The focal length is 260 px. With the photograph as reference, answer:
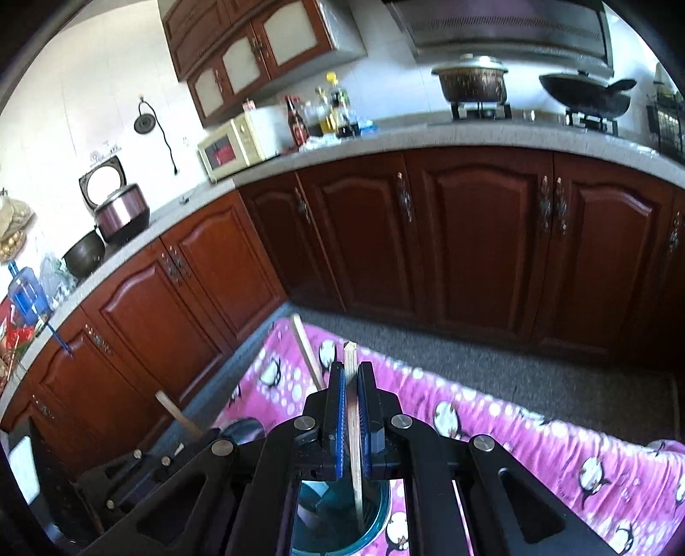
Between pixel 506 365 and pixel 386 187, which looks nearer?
pixel 386 187

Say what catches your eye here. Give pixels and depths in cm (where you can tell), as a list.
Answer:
- pale chopstick [354, 428]
- cup [373, 526]: 13.7 cm

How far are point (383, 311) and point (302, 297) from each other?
1.553ft

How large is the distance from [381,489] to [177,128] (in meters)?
1.870

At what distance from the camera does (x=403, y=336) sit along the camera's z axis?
3.602ft

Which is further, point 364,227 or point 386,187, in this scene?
point 364,227

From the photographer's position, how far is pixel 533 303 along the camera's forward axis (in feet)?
2.208

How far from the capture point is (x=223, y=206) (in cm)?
102.1

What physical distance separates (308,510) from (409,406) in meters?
0.162

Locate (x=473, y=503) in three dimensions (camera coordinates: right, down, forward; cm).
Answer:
(3.4, 5.3, 4.9)

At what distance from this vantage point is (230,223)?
42.06 inches

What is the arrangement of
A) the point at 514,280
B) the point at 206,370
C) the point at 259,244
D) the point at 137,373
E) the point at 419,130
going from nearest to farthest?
the point at 419,130, the point at 514,280, the point at 137,373, the point at 206,370, the point at 259,244

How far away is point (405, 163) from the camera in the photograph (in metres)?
0.629

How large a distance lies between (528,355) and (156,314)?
146.6cm

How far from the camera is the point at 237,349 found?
123.8 cm

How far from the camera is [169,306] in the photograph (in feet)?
2.978

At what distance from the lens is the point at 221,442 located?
0.068 metres

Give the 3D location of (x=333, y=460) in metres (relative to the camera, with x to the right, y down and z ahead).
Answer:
(-0.003, 0.045, 0.066)
